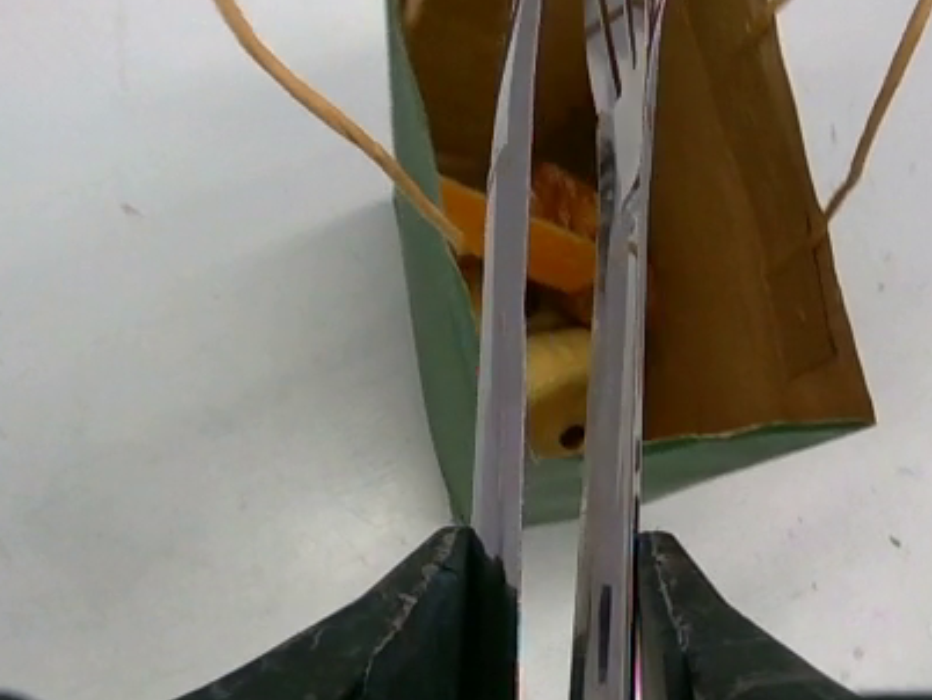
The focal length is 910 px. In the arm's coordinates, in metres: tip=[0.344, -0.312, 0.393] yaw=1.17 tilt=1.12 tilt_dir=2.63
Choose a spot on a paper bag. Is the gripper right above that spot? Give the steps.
Paper bag: at (752, 353)
Spot straight below the gripper: (428, 624)
Offset right in the image ≈ 0.108 m
Offset up in the image ≈ 0.098 m
Image right, in the arm's axes = (cos(yaw), sin(yaw)) = (cos(1.17), sin(1.17)) = (0.390, 0.921)
Image up, in the arm's axes = (-sin(yaw), cos(yaw)) = (-0.921, 0.390)
Move = offset right × image right + offset up × image up = 0.108 × (0.390, 0.921) + 0.098 × (-0.921, 0.390) = (-0.048, 0.138) m
Goal = tip + move = (0.344, -0.312) + (-0.048, 0.138) = (0.296, -0.174) m
Distance to move = √((-0.048)² + 0.138²) = 0.146 m
Lined up (within 0.02 m)? 0.146 ≥ 0.02, so no
